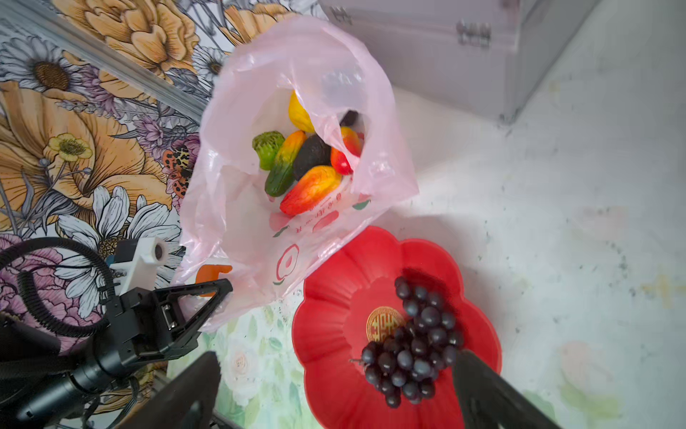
Question: Given the avocado near (312, 154) and the grapes near (416, 344), return the one closer to the camera.
Answer: Of the avocado near (312, 154) and the grapes near (416, 344), the camera is closer to the grapes.

Question: What is the depth value of the red plate near (333, 296)?
Answer: Seen from the camera, the red plate near (333, 296) lies at a depth of 36.2 cm.

Question: Can you tell how far the spot at (471, 65) is from the camera?
Answer: The spot at (471, 65) has a depth from the camera of 23.5 cm.

Question: Depth order question: does the mango near (310, 188) come after the silver case near (427, 45) going away from the camera?
Answer: Yes.

Question: So which is further, the spot at (394, 148) or the spot at (354, 178)?
Answer: As for the spot at (394, 148) and the spot at (354, 178), the farther away is the spot at (354, 178).

Question: The desk near (557, 222) — depth?
Answer: The desk near (557, 222) has a depth from the camera of 24.9 cm.

